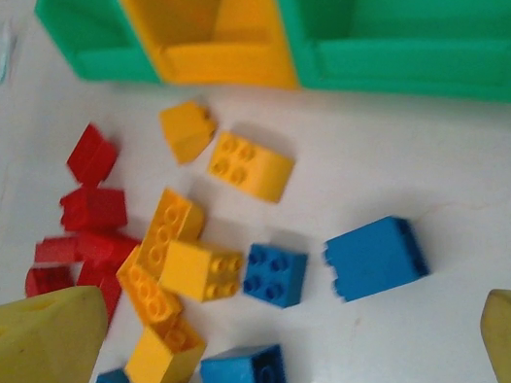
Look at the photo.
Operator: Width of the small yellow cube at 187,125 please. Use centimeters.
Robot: 3.5 centimeters
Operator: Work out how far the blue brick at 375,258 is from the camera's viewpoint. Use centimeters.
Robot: 18.2 centimeters
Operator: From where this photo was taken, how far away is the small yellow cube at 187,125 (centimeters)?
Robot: 27.9 centimeters
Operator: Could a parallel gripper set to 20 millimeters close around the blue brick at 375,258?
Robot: no
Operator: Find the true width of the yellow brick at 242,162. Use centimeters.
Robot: 3.0 centimeters
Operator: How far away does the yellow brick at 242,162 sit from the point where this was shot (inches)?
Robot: 9.8 inches
